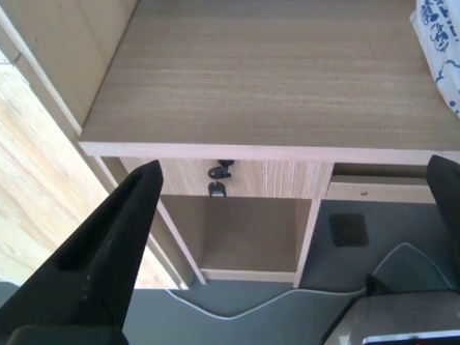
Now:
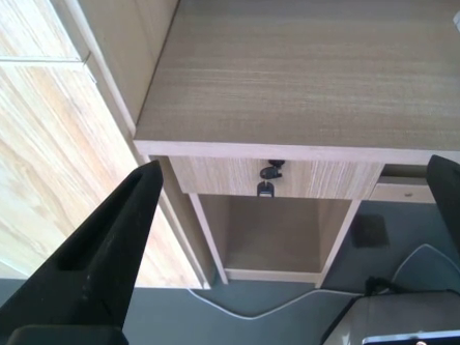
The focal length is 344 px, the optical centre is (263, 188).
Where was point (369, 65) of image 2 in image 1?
[321, 64]
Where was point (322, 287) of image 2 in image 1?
[300, 286]
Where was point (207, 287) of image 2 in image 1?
[185, 288]
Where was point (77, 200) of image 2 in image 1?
[35, 202]
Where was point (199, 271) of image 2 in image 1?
[174, 272]
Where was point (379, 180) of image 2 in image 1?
[332, 179]
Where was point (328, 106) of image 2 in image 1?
[276, 105]
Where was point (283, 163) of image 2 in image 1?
[232, 163]
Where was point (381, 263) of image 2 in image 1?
[360, 262]
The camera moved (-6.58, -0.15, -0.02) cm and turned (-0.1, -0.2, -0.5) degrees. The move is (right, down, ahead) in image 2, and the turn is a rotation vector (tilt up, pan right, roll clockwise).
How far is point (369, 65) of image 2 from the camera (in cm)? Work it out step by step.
Same point in image 1: (321, 64)
Lens distortion: small
Without the rotation = (321, 64) rotated by (0.1, 0.2, 0.5) degrees = (323, 64)
Parallax in x = 323 - 369 = -46 px
Pixels from centre = 323 - 263 = 60 px
Depth = (focal length · move right - pixels from centre · move ahead) / parallax = (344 · (-6.58) - 60 · (-0.02)) / (-46) = (-2263.52 - (-1.2)) / (-46) = -2262.32 / (-46) = 49.2 cm
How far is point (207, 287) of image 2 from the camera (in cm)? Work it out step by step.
Same point in image 1: (185, 288)
Lens distortion: small
Without the rotation = (185, 288) rotated by (0.1, 0.2, 0.5) degrees = (185, 287)
Parallax in x = 185 - 207 = -22 px
Pixels from centre = 185 - 263 = -78 px
Depth = (focal length · move right - pixels from centre · move ahead) / parallax = (344 · (-6.58) - (-78) · (-0.02)) / (-22) = (-2263.52 - 1.56) / (-22) = -2265.08 / (-22) = 103.0 cm
